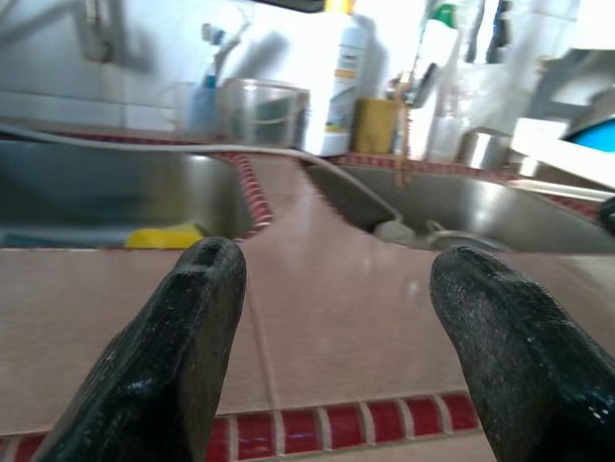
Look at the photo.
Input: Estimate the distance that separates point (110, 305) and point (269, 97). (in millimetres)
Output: 405
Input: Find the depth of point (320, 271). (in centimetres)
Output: 28.6
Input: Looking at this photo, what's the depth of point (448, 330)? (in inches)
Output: 3.8
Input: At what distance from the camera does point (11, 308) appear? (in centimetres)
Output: 20.6
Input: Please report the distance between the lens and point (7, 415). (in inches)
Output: 6.0
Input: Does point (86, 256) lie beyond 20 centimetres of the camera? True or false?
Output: true
